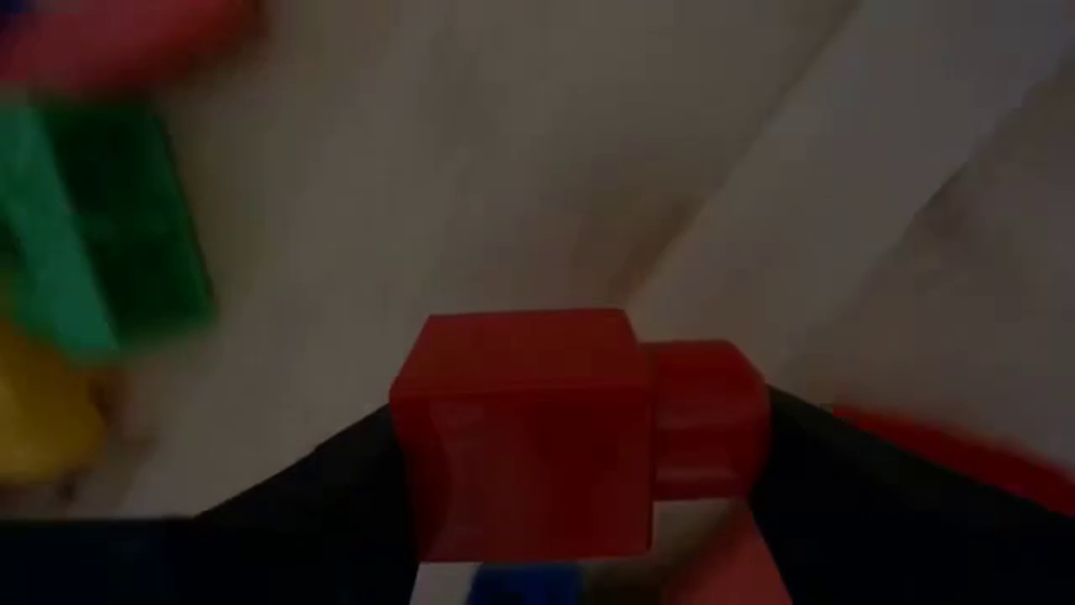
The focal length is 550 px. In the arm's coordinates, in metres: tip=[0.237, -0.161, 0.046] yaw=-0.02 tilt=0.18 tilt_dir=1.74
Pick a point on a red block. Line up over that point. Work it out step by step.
Red block: pixel (529, 427)
Where the gripper would land: (592, 402)
Error right in the picture ~ -0.010 m
Error up in the picture ~ 0.008 m (as if seen from straight overhead; perspective puts the point's pixel below the landing spot)
Picture right, in the arm's axes = (cos(yaw), sin(yaw)) = (cos(-0.02), sin(-0.02)) = (1.000, -0.020)
Picture up, in the arm's axes = (-sin(yaw), cos(yaw)) = (0.020, 1.000)
Move = error right * picture right + error up * picture up = -0.010 * (1.000, -0.020) + 0.008 * (0.020, 1.000) = (-0.010, 0.008) m
New position = tip + move = (0.237, -0.161) + (-0.010, 0.008) = (0.227, -0.153) m
Distance to move = sqrt((-0.010)**2 + 0.008**2) = 0.013 m
Lined up before the move (within 0.02 m)? 0.013 < 0.02, so yes
